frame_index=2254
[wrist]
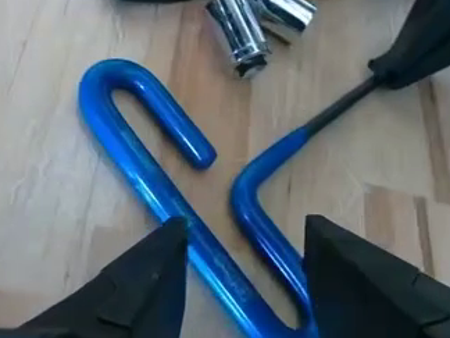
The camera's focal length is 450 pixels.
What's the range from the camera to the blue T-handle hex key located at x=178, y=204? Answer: 12.6 cm.
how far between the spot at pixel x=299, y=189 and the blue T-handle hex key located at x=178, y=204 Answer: 4.5 cm.
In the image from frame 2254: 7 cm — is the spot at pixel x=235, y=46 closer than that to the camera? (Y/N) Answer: N.
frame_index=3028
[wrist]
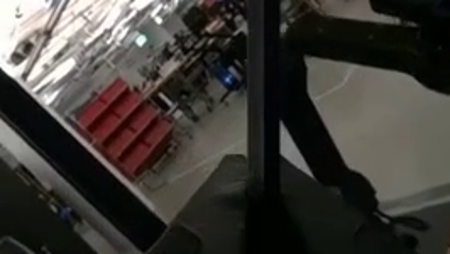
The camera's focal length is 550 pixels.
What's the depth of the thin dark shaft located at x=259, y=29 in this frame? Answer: 9.2 cm.
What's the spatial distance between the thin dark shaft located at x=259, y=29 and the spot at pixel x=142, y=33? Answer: 510.5 cm.
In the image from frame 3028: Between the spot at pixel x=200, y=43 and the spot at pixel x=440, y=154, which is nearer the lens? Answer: The spot at pixel x=440, y=154.
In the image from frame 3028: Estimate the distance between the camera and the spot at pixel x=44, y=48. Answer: 476.8 cm.
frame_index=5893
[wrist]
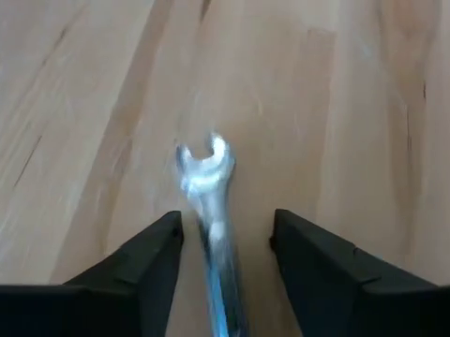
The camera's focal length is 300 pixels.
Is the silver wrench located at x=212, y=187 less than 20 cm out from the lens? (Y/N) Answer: Y.
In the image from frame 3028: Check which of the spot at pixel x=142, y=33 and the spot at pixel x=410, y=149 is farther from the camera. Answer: The spot at pixel x=142, y=33.
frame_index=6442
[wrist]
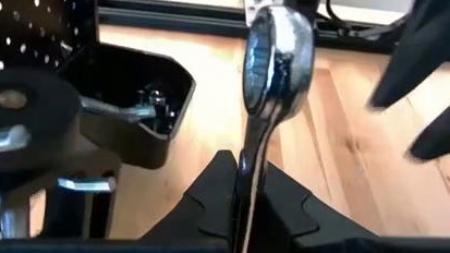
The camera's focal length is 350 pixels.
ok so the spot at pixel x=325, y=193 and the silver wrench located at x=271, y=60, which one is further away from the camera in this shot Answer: The spot at pixel x=325, y=193.
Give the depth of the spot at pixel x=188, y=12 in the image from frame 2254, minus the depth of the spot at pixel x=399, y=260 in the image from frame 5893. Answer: 7.2 cm.
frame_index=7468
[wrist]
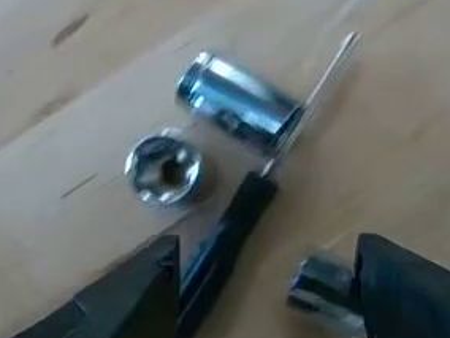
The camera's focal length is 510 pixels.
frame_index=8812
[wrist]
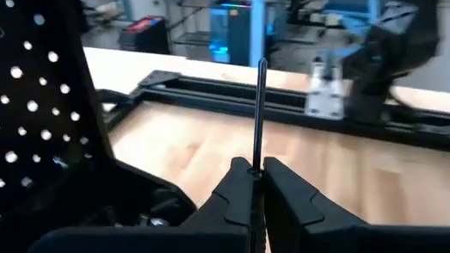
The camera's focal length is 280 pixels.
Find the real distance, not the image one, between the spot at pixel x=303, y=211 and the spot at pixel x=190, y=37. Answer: 314.1 cm.
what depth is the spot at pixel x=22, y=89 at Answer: 18.0 cm.
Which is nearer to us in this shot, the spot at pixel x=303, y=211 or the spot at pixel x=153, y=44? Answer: The spot at pixel x=303, y=211.
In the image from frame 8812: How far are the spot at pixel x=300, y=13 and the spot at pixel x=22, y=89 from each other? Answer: 334.5 cm.
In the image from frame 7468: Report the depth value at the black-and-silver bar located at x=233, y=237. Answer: 12.6 cm.
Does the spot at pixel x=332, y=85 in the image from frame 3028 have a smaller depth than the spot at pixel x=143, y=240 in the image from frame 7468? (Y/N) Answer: N.
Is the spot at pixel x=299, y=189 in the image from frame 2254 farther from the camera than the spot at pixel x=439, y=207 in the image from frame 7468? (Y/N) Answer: Y.
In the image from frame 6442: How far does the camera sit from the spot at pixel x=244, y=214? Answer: 7.9 cm.
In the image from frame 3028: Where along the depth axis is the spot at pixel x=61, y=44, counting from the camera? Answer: 482.1 cm.
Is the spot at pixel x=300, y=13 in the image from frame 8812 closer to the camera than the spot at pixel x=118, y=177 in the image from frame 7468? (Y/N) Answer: N.
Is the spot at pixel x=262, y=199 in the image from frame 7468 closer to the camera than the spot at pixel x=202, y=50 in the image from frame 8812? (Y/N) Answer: Y.
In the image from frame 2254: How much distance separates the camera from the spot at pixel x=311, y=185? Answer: 15.2 cm.
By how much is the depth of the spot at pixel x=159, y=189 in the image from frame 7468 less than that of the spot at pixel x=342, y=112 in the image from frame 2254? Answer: 4.7 cm.
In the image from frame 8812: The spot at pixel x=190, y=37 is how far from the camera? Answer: 302.1 cm.
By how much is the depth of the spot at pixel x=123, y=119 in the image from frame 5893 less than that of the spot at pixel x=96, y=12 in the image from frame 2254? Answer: 4.3 cm.
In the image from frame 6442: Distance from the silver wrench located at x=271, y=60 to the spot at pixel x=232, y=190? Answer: 2.9 cm.
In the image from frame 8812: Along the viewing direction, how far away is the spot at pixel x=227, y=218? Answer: 6.1 cm.
